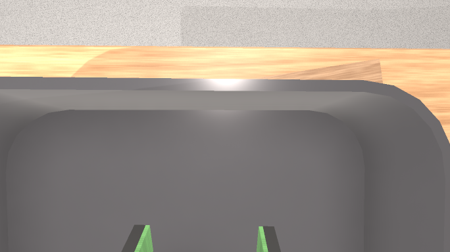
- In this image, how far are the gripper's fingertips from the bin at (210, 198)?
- approx. 5.3 cm
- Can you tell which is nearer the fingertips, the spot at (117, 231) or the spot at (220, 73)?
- the spot at (117, 231)
